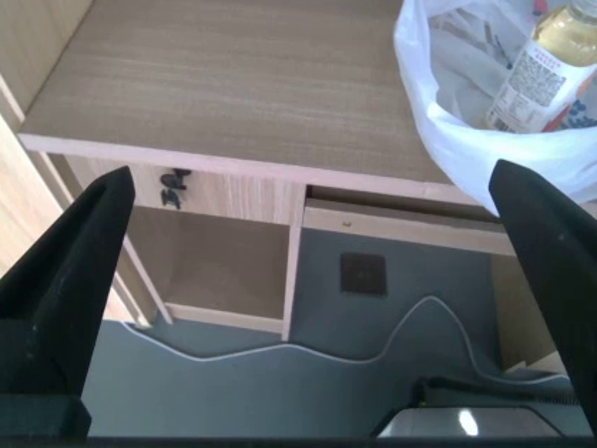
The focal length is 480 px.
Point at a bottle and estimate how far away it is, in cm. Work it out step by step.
Position in the image: (569, 47)
Endpoints: (531, 35), (591, 76)
Size in pixels = sqrt((591 - 531)^2 + (76 - 35)^2) = 73 px
Real size ≈ 6.0 cm
Distance from the camera = focal length * real size / size in pixels = 480 * 6.0 / 73 = 39.5 cm
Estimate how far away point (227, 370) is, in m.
1.033
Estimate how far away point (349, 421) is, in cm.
97.7
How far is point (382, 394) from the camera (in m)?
1.004
